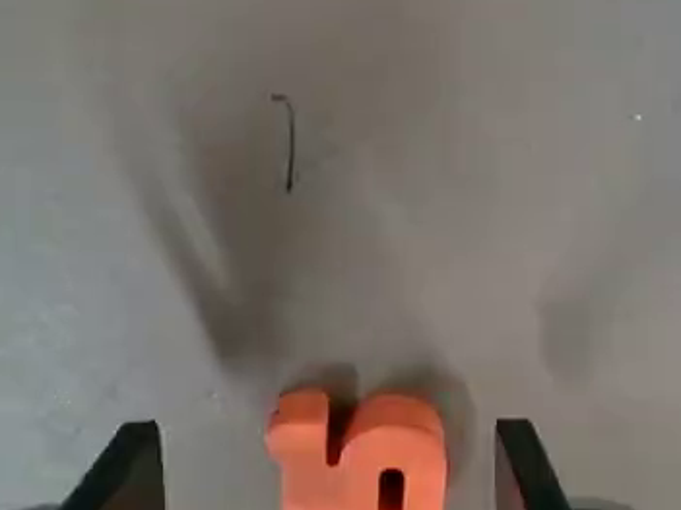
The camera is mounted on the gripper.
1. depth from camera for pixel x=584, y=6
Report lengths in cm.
13.8 cm
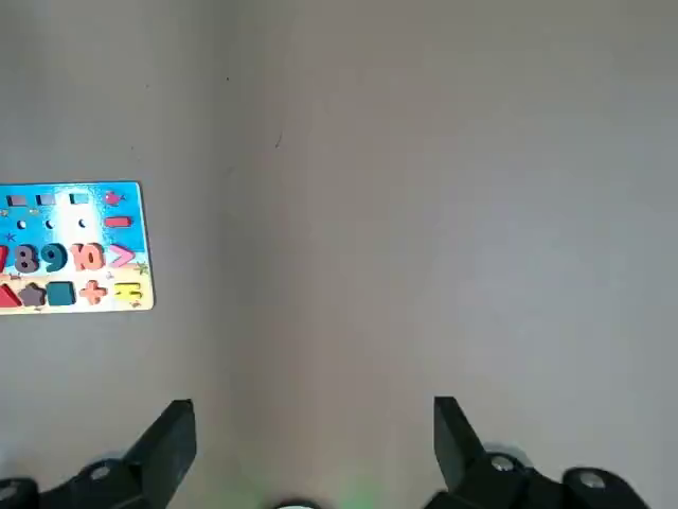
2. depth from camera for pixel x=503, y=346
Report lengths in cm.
59.7 cm
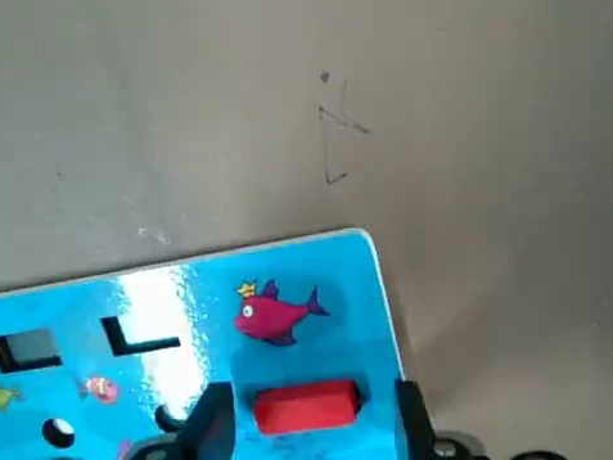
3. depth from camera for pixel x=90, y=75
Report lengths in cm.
15.2 cm
